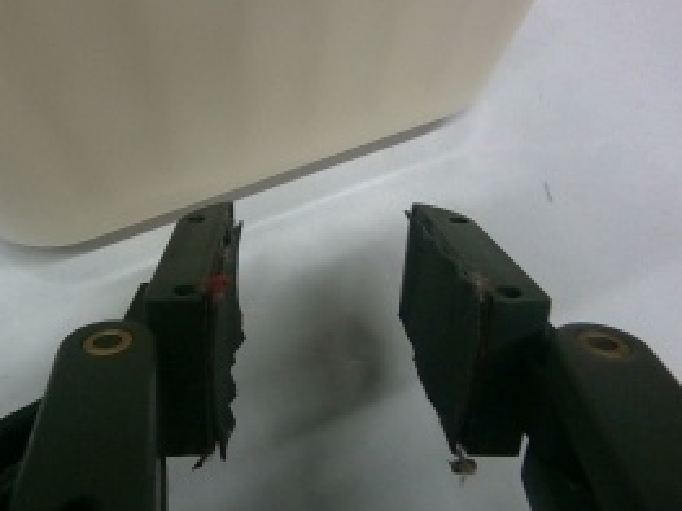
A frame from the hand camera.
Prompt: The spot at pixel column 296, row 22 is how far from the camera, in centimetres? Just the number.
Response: 9.0

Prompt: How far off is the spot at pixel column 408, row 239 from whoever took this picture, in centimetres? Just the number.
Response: 9.9

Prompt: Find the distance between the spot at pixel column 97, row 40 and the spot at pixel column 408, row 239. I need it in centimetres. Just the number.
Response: 5.8

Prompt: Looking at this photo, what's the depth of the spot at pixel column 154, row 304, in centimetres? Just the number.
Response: 7.0

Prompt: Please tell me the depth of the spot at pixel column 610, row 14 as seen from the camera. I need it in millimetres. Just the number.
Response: 182

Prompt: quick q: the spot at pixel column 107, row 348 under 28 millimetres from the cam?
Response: No.

